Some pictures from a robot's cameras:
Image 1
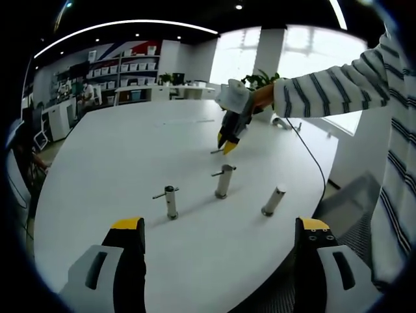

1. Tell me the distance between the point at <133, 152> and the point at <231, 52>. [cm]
Roughly 404.6 centimeters.
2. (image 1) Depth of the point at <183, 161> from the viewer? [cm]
Roughly 33.9 centimeters.
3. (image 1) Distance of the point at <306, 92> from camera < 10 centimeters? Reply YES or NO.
NO.
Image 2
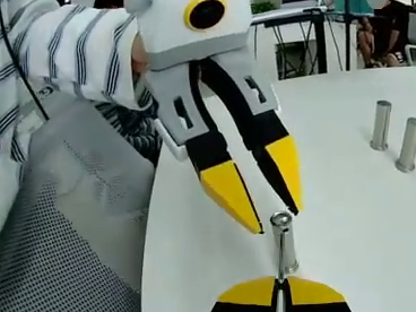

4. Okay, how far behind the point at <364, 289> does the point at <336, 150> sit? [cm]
Roughly 14.6 centimeters.
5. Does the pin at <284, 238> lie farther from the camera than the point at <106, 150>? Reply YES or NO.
NO.
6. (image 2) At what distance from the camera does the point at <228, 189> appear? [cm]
Roughly 13.7 centimeters.
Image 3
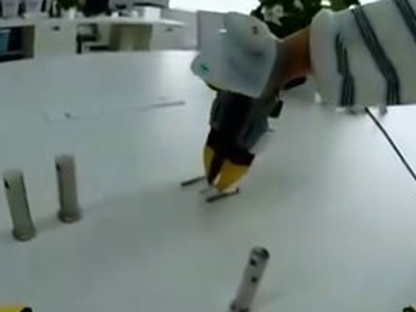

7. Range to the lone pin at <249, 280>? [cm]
Roughly 21.5 centimeters.
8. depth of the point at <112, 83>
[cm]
Roughly 75.6 centimeters.
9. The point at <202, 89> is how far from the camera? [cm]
Roughly 81.3 centimeters.
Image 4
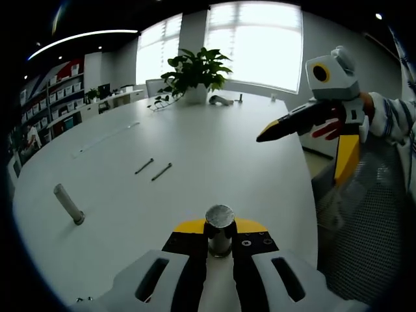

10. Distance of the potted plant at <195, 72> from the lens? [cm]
Roughly 66.5 centimeters.
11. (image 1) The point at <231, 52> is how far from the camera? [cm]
Roughly 300.2 centimeters.
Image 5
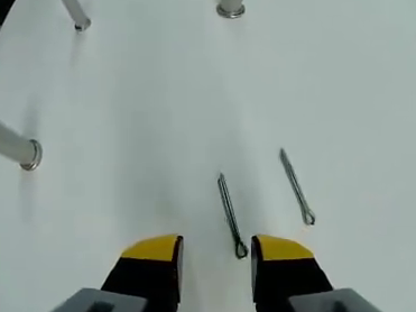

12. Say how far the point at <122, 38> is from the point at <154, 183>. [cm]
Roughly 13.2 centimeters.
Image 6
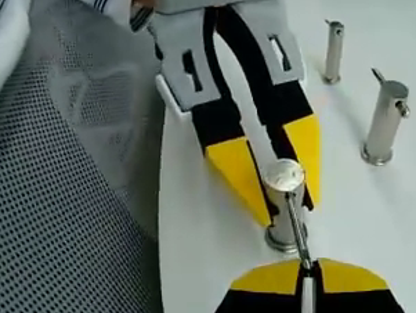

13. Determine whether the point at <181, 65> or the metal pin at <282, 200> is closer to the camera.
The metal pin at <282, 200>.
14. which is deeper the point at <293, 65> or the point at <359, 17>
The point at <359, 17>.
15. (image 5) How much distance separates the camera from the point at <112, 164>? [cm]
Roughly 14.8 centimeters.
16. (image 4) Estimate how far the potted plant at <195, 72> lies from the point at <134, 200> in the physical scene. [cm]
Roughly 74.2 centimeters.
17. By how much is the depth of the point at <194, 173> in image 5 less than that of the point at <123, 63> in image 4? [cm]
280.7 centimeters.
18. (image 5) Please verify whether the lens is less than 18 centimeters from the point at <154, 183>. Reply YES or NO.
YES.
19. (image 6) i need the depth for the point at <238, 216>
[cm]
Roughly 19.4 centimeters.
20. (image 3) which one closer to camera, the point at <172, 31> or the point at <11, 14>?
The point at <172, 31>.
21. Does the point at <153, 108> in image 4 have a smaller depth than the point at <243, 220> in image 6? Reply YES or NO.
NO.
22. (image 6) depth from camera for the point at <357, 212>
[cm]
Roughly 17.4 centimeters.
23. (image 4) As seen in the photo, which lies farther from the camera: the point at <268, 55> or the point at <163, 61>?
The point at <163, 61>.
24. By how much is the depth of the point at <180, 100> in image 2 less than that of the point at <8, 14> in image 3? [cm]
370.8 centimeters.
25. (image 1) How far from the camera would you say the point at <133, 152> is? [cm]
Roughly 32.8 centimeters.
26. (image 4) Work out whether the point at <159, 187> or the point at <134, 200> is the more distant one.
The point at <159, 187>.
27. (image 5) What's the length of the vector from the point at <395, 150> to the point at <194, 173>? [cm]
Roughly 15.5 centimeters.
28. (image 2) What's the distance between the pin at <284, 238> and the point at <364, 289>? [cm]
Roughly 8.1 centimeters.
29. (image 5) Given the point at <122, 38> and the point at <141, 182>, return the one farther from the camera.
The point at <122, 38>.
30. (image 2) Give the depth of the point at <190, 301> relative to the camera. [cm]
Roughly 17.4 centimeters.
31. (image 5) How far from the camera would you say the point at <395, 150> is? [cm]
Roughly 14.5 centimeters.
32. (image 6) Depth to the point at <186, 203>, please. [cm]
Roughly 21.1 centimeters.
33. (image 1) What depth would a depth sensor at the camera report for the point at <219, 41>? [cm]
Roughly 317.8 centimeters.
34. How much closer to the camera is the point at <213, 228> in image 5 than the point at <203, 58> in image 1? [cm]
380.1 centimeters.
